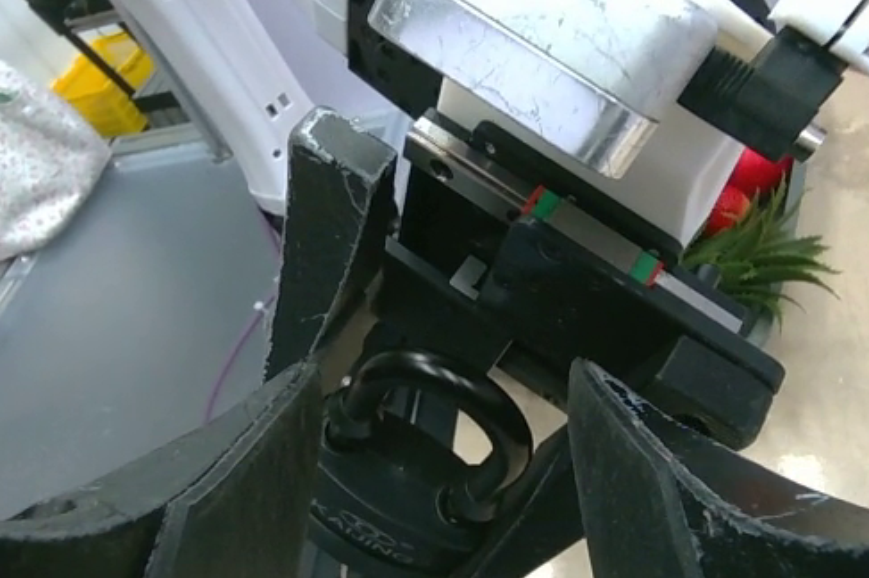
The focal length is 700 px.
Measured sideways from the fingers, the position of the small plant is 17.6 centimetres right.
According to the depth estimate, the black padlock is 17.1 centimetres from the camera.
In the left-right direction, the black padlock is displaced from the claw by 1.0 centimetres left.
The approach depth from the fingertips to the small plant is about 19.1 centimetres.
